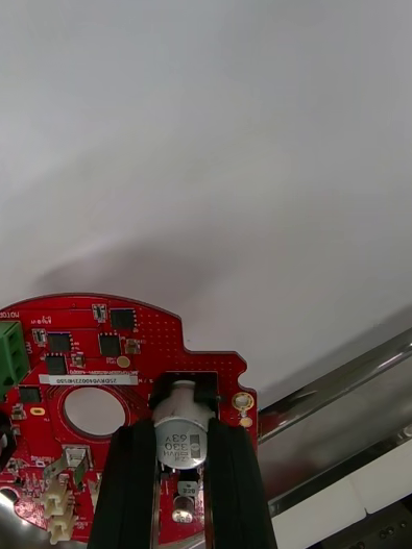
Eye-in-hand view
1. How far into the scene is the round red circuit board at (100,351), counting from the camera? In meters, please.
About 0.119 meters.
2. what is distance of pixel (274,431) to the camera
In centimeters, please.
About 17.8 centimeters.
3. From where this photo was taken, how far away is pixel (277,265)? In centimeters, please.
About 15.0 centimeters.
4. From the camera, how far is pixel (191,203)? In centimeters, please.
About 13.0 centimeters.
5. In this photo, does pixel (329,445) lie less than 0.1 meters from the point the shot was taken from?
Nope.
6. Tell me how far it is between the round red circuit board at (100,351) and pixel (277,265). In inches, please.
About 2.7 inches.
